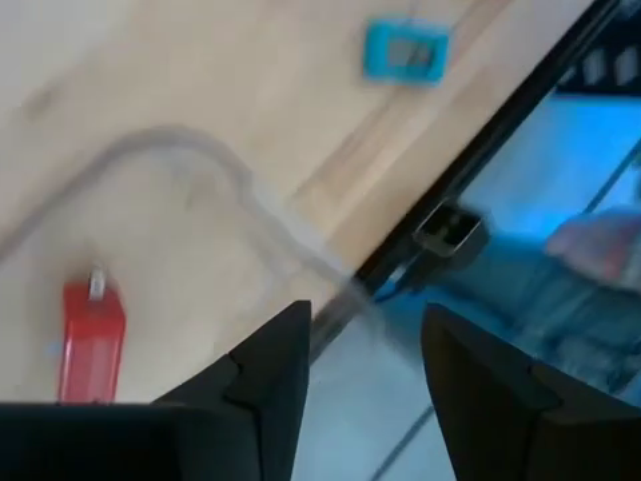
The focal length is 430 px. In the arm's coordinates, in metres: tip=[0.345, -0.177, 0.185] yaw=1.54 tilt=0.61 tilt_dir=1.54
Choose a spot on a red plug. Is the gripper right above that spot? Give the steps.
Red plug: at (94, 309)
Where the gripper would land: (161, 189)
Error right in the image ≈ -0.048 m
Error up in the image ≈ -0.056 m
Image right, in the arm's axes = (cos(yaw), sin(yaw)) = (cos(1.54), sin(1.54)) = (0.031, 1.000)
Image up, in the arm's axes = (-sin(yaw), cos(yaw)) = (-1.000, 0.031)
Move = error right × image right + error up × image up = -0.048 × (0.031, 1.000) + (-0.056) × (-1.000, 0.031) = (0.055, -0.050) m
Goal = tip + move = (0.345, -0.177) + (0.055, -0.050) = (0.400, -0.227) m
Length of the move = √(0.055² + (-0.050)²) = 0.074 m
Lined up (within 0.02 m)? 0.074 ≥ 0.02, so no
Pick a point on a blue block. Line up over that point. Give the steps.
Blue block: at (405, 42)
Where the gripper would land: (161, 189)
Error right in the image ≈ 0.171 m
Error up in the image ≈ 0.085 m
Image right, in the arm's axes = (cos(yaw), sin(yaw)) = (cos(1.54), sin(1.54)) = (0.031, 1.000)
Image up, in the arm's axes = (-sin(yaw), cos(yaw)) = (-1.000, 0.031)
Move = error right × image right + error up × image up = 0.171 × (0.031, 1.000) + 0.085 × (-1.000, 0.031) = (-0.080, 0.174) m
Goal = tip + move = (0.345, -0.177) + (-0.080, 0.174) = (0.265, -0.003) m
Length of the move = √((-0.080)² + 0.174²) = 0.192 m
Lined up before moving (within 0.02 m)? 0.192 ≥ 0.02, so no
